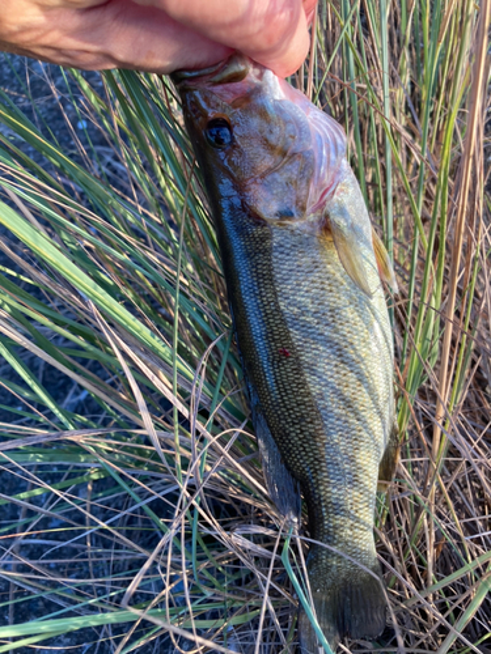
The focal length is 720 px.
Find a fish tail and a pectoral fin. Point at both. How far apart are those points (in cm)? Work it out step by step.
Fish tail: pixel (346, 607), depth ≈ 34.3 cm
Pectoral fin: pixel (348, 245), depth ≈ 33.5 cm
Gap in the image plane ≈ 17.3 cm
Depth gap = 34.3 - 33.5 = 0.8 cm
Distance = √(gap in the image plane² + depth gap²) = √(17.3² + 0.8²) = 17.3 cm
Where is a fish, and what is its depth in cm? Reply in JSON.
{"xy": [304, 321], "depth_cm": 33.9}
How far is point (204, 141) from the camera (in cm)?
34.2
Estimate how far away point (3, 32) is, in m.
0.32
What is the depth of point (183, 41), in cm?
32.0
